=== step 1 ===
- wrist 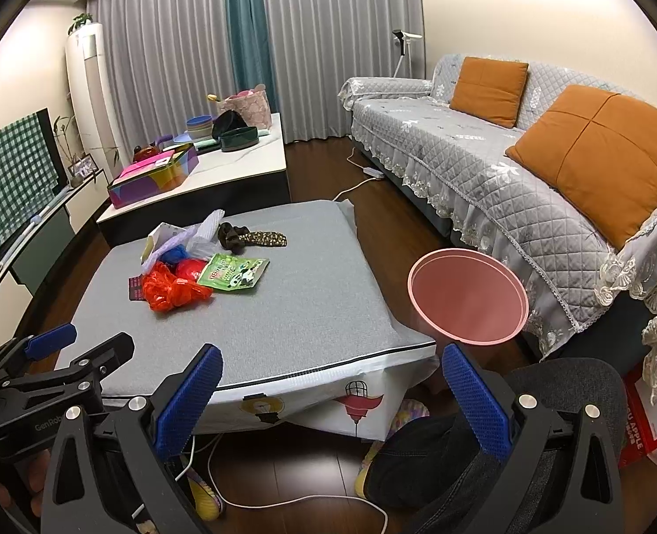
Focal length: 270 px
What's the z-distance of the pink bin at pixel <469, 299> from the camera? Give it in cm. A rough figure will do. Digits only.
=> 58
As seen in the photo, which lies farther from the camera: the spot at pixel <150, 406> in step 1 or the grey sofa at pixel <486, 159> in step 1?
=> grey sofa at pixel <486, 159> in step 1
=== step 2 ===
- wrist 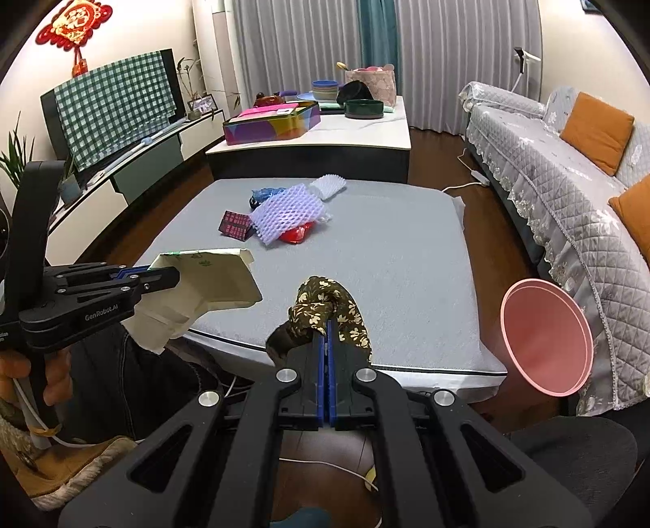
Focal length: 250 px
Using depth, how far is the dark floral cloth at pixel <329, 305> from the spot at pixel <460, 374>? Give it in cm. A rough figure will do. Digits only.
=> 24
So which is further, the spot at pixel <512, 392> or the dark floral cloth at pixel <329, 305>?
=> spot at pixel <512, 392>
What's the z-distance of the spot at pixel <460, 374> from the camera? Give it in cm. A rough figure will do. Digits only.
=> 26
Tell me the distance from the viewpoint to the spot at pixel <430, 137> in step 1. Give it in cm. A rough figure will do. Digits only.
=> 84
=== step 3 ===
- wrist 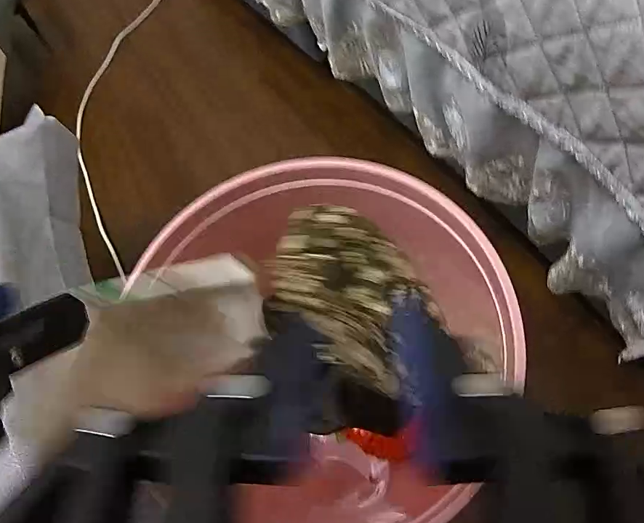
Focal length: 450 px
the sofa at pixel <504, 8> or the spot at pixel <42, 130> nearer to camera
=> sofa at pixel <504, 8>
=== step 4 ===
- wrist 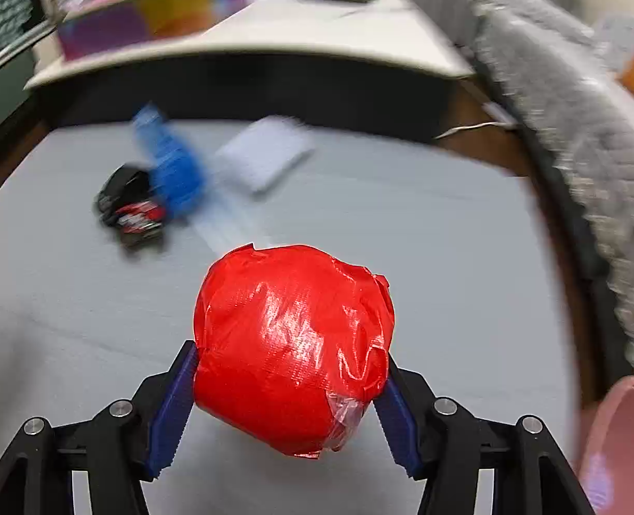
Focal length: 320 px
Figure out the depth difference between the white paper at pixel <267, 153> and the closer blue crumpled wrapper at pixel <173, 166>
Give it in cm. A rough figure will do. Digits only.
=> 5
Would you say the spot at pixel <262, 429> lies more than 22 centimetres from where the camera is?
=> No
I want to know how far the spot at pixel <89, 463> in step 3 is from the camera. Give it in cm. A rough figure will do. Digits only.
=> 7
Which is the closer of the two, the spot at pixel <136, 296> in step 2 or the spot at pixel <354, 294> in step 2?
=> spot at pixel <136, 296> in step 2
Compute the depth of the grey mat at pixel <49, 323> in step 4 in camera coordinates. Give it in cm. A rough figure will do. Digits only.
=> 19
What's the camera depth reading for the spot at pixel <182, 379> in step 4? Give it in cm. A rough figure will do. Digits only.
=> 9
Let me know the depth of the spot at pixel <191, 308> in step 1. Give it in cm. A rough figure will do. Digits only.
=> 43
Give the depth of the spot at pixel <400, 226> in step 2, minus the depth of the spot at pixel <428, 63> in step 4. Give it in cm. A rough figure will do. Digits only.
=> 20
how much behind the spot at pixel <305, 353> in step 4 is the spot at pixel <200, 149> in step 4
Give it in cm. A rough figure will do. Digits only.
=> 22
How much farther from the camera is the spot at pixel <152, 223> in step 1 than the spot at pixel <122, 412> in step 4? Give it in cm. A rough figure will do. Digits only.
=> 56
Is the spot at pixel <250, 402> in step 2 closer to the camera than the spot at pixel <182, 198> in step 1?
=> Yes
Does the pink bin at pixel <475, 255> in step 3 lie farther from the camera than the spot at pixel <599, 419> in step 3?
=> Yes
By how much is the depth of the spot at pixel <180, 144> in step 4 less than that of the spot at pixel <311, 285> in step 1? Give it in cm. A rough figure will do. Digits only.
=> 22
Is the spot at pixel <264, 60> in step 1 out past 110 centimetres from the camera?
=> Yes
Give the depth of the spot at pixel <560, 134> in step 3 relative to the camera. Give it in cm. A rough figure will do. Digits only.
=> 26
